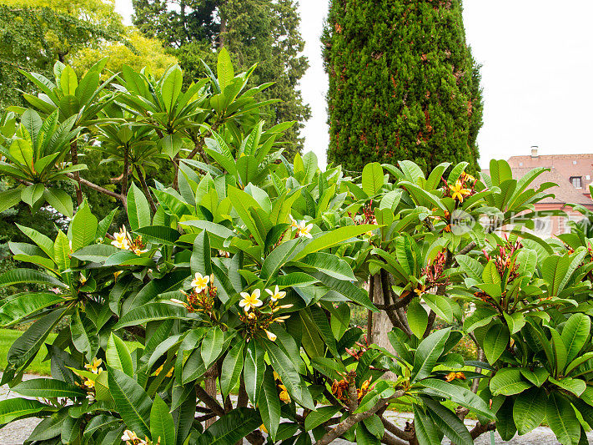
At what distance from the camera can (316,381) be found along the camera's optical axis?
4.94ft

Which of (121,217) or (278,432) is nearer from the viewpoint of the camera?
(278,432)

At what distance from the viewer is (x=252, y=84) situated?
19.7m

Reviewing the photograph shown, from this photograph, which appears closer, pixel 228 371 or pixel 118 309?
pixel 228 371

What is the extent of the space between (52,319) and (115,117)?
52.9 inches

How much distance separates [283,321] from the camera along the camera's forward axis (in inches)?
51.0

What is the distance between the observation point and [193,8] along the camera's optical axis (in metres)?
26.5

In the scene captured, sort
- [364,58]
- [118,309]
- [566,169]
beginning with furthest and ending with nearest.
[566,169], [364,58], [118,309]

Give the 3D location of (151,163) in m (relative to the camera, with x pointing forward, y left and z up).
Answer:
(2.71, 0.87, 0.36)

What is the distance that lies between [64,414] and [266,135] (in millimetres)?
1529

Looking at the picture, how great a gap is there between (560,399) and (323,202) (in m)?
0.93

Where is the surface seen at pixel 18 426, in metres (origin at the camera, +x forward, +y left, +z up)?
(4.27, 2.61, -1.91)

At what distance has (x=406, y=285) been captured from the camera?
1442 mm

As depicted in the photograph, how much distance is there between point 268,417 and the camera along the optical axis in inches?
46.8

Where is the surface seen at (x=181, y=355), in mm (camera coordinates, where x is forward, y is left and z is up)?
(1125, 286, -330)

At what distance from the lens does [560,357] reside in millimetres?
1276

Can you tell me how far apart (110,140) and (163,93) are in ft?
1.66

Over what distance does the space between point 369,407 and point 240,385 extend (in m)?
0.62

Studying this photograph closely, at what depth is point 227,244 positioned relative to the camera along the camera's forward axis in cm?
121

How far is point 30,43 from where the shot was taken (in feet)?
50.8

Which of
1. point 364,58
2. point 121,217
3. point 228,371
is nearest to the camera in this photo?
point 228,371

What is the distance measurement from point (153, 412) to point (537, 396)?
111cm

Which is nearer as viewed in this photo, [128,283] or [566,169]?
[128,283]
